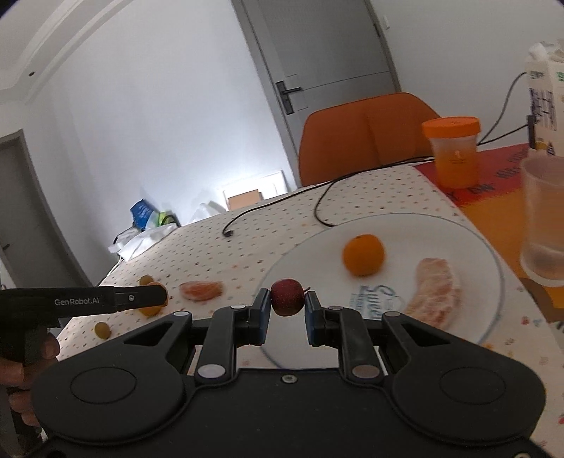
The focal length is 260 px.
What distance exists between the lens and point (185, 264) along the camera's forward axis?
17.54 inches

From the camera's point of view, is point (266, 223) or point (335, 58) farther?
point (335, 58)

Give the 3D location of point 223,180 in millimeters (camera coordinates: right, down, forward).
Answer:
(-487, -391, 1869)

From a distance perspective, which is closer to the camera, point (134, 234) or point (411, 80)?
point (411, 80)

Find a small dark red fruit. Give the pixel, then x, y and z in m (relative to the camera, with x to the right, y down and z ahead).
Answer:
[287, 297], at (-0.001, 0.031, 0.125)

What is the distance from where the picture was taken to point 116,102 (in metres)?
1.58

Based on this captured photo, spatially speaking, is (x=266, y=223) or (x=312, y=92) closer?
(x=266, y=223)

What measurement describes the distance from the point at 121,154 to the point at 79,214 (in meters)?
0.92

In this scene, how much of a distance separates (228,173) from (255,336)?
1.87 meters

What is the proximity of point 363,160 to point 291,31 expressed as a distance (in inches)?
50.45

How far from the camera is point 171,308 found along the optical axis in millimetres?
328

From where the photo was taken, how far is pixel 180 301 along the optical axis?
33.7 centimetres

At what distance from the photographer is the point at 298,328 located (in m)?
0.22

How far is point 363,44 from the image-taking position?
1.37 meters

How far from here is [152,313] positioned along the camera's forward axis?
319 mm

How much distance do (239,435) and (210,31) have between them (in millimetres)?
2025

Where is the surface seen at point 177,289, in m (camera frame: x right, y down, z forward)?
(-0.172, 0.085, 0.371)

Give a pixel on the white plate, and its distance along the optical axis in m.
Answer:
[469, 247], 0.194 m

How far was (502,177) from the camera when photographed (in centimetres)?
34.5
